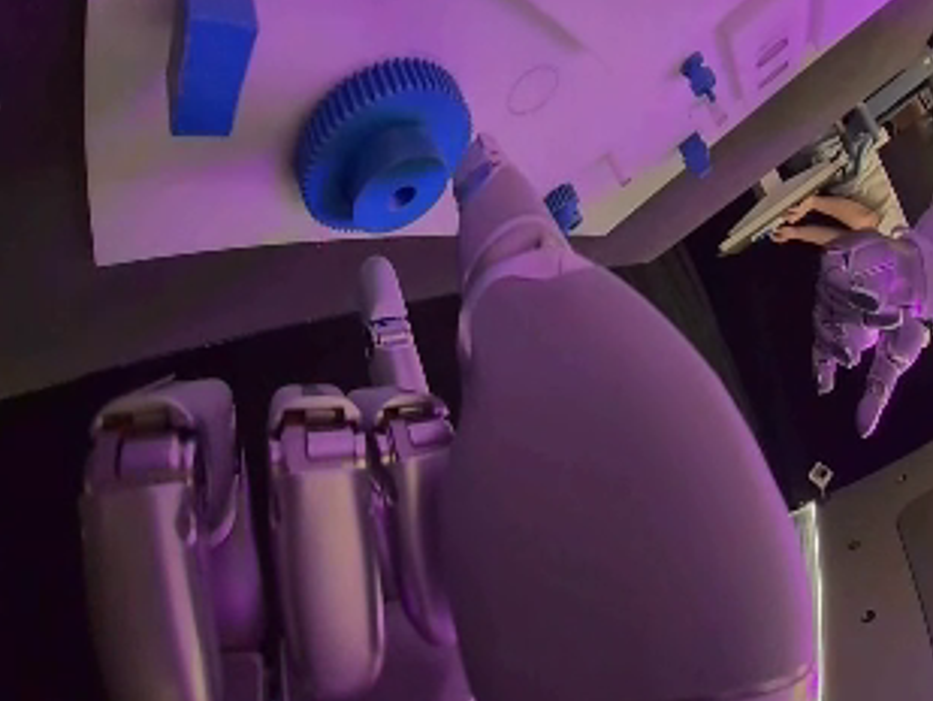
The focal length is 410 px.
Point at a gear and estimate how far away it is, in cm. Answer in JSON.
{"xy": [391, 146], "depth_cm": 10.6}
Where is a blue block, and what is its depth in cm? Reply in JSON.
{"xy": [209, 34], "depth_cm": 4.9}
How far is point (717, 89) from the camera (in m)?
0.21
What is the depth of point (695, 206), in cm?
50.0
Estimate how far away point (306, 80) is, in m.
0.09
